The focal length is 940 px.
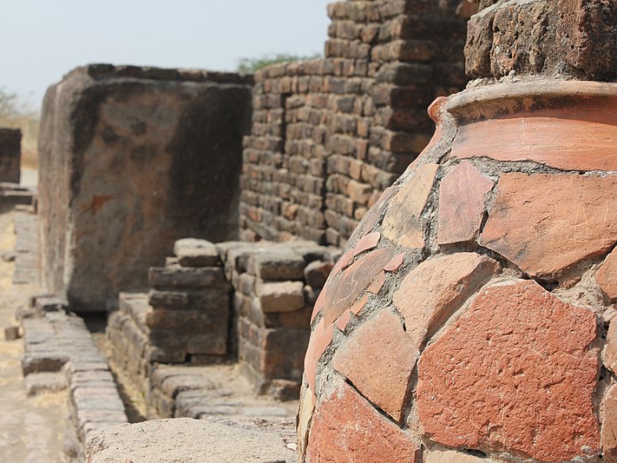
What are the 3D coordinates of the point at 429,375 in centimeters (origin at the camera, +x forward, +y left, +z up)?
(147, -19, -22)

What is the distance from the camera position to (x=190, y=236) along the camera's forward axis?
8515mm

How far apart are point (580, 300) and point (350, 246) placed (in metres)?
0.57

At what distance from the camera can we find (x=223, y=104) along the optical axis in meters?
8.56

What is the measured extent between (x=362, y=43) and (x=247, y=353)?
2.14m

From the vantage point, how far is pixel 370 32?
6070mm

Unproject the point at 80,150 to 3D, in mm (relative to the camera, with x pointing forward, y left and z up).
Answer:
(8079, 1956, 692)

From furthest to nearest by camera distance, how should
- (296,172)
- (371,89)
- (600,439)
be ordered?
(296,172)
(371,89)
(600,439)

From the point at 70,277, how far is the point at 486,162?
6.96 meters

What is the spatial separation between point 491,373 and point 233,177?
745 centimetres

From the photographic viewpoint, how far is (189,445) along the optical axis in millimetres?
2111

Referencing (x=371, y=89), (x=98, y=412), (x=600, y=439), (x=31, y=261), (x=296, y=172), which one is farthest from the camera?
(x=31, y=261)

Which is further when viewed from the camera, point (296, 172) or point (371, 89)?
point (296, 172)

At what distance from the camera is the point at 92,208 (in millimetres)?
8142

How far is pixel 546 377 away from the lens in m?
1.36

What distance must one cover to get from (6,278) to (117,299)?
3.21 m

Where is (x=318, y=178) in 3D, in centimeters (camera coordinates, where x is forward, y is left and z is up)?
(693, -7, 39)

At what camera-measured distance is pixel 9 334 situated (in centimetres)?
753

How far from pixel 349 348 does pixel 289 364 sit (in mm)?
3940

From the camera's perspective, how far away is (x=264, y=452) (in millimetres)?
2085

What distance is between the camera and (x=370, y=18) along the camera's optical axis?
608cm

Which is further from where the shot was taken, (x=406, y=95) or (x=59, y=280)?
(x=59, y=280)
